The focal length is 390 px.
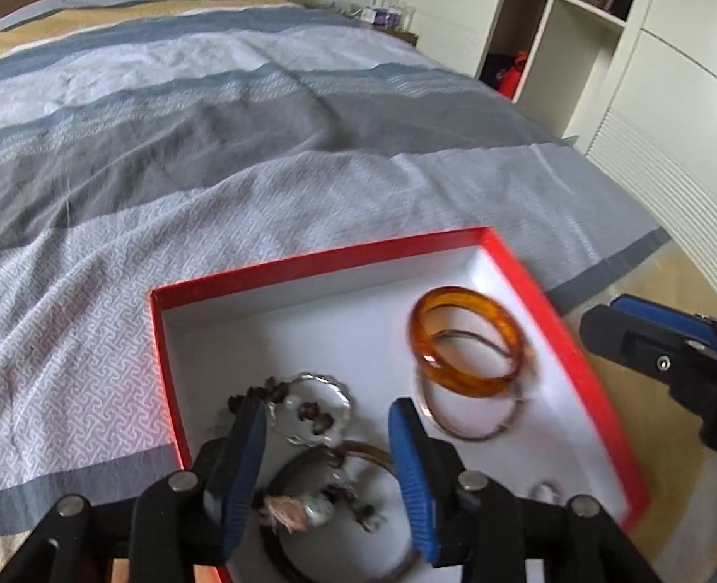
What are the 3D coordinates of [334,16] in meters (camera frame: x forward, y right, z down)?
(0.863, -0.049, -0.752)

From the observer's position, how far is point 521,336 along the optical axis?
8.93 inches

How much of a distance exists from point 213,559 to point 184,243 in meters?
0.201

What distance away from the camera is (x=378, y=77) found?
507mm

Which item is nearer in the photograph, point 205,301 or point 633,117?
point 205,301

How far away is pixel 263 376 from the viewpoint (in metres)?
0.183

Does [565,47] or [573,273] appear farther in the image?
[565,47]

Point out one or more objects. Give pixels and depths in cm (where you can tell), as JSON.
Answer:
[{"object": "red box", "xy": [531, 298], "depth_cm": 21.8}, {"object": "white wardrobe", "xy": [712, 70]}, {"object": "striped bed cover", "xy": [206, 134], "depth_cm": 31.3}, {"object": "bead string", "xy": [270, 391]}, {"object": "amber bangle", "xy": [467, 341]}]

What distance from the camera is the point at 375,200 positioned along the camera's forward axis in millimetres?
283

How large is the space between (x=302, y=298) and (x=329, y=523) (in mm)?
116

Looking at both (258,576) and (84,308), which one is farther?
(84,308)

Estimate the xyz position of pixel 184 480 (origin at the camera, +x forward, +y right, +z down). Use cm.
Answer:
(7.5, -4.0, 4.4)

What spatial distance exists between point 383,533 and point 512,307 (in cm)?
15.5

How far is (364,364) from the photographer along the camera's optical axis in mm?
201

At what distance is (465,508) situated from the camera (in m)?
0.071

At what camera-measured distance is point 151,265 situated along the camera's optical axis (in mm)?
211

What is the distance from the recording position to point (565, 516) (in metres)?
0.063

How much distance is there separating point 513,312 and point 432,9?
166.5cm
